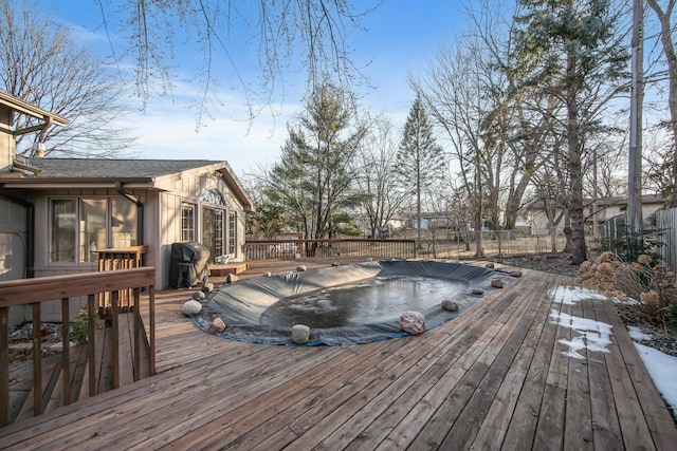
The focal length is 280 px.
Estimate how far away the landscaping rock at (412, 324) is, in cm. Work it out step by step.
Endpoints: (399, 323), (425, 323)
Physical span ≈ 27.4 cm
Apparent span = 425 − 399 = 26 px
Depth = focal length × physical span ÷ apparent span = 280 × 27.4 ÷ 26 = 295.1 cm
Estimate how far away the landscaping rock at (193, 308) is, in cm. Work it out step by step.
Endpoints: (181, 307), (202, 307)
Physical span ≈ 26.6 cm
Apparent span = 202 − 181 = 21 px
Depth = focal length × physical span ÷ apparent span = 280 × 26.6 ÷ 21 = 354.7 cm
